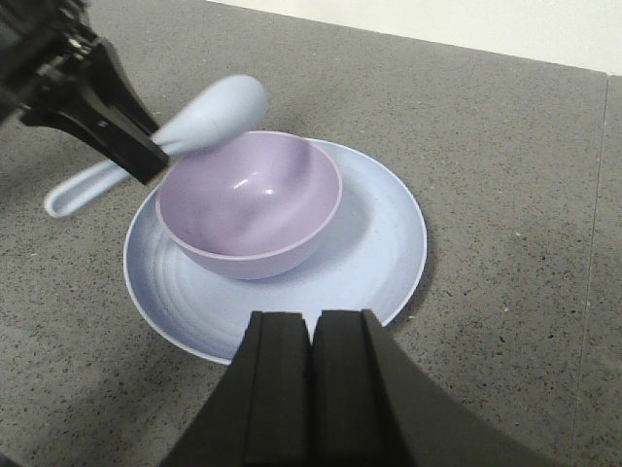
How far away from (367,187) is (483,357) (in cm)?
16.2

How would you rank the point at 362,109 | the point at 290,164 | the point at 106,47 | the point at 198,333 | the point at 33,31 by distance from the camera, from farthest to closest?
the point at 362,109, the point at 290,164, the point at 198,333, the point at 106,47, the point at 33,31

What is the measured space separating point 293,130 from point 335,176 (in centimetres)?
15.7

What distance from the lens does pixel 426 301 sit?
347mm

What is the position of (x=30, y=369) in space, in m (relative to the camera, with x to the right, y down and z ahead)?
(-0.184, 0.099, 0.319)

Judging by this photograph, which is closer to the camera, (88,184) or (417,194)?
(88,184)

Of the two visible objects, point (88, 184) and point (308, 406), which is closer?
point (308, 406)

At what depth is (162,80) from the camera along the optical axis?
22.53 inches

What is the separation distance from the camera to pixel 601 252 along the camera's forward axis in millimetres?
378

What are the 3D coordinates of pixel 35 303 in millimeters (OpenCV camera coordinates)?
(-202, 62, 355)

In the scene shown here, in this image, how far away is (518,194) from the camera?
42.4 centimetres

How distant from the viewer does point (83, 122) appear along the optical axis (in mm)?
258

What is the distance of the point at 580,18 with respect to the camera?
53.5 cm

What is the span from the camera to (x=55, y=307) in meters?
0.35

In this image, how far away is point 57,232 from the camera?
1.327 feet

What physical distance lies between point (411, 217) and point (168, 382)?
0.21 meters

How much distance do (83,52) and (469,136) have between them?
35.8 centimetres

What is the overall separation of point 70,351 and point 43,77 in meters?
0.18

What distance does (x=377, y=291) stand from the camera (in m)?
0.35

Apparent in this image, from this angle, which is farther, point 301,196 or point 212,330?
point 301,196

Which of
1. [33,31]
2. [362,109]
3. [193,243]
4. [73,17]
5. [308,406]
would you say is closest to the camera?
[308,406]

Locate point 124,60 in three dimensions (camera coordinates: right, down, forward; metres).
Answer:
(-0.233, -0.196, 0.606)

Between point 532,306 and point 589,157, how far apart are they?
19.5 centimetres
